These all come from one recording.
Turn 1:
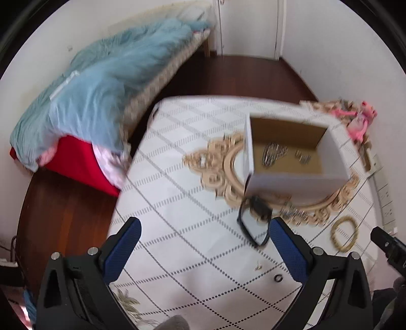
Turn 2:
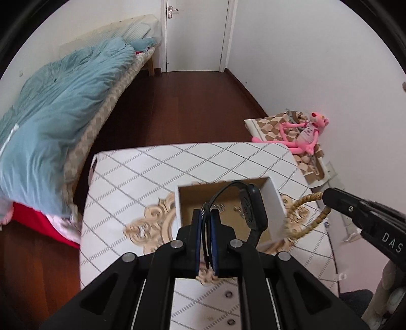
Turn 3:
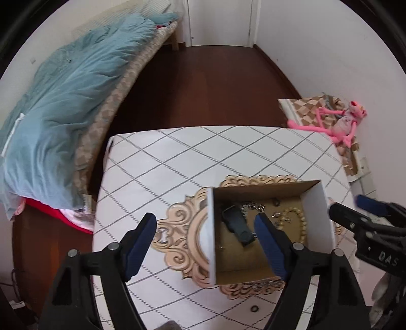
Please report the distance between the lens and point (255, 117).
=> 0.960 m from the camera.
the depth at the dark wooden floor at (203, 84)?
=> 1.142 m from the camera.
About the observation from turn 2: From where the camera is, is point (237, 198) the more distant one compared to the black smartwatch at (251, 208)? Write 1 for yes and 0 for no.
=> 1
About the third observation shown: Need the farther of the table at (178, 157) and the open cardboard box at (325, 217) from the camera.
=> I'd go with the table.
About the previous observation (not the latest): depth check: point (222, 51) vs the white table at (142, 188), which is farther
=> Point (222, 51) lies farther out.
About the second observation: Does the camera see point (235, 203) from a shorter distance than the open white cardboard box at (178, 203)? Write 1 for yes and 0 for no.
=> 0
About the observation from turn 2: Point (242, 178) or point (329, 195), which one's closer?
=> Closer: point (329, 195)
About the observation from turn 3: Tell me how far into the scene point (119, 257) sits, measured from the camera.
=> 0.063 m, roughly.
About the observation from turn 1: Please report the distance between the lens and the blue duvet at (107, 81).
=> Looks like 0.303 m.
